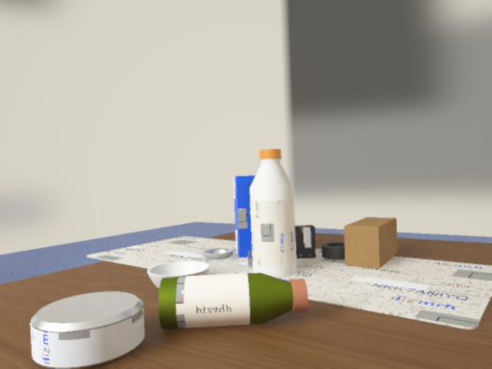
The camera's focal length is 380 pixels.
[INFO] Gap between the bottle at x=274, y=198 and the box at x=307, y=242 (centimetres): 5.2
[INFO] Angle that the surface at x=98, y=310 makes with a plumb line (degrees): 90
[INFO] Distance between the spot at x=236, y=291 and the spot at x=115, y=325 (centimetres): 10.3
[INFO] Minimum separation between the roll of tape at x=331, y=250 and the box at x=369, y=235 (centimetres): 0.7
